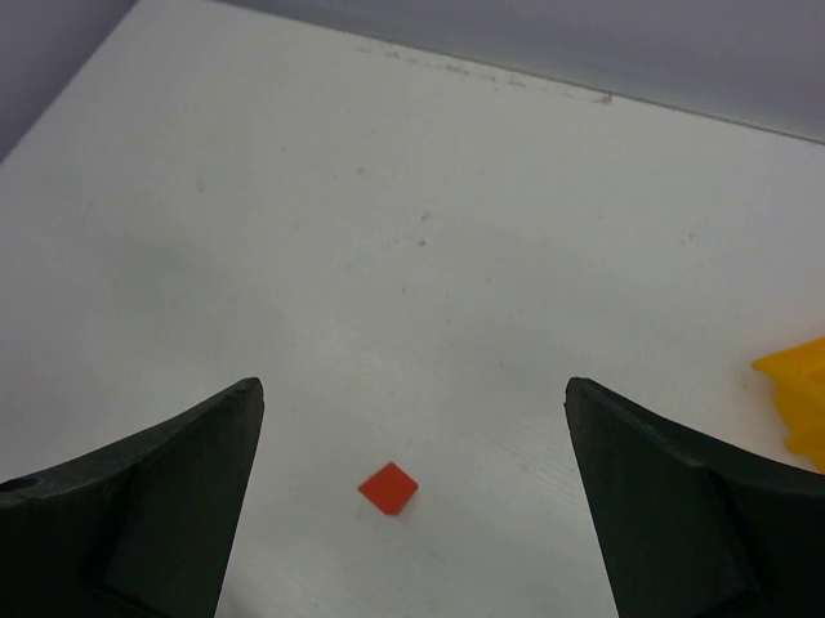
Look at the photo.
[request] width check, the red block vs 0.02 meters: is it wider
Return a boolean.
[reply] true
[request] Say the depth of the red block. Reply in plain English.
[reply] The estimated depth of the red block from the camera is 0.373 meters.
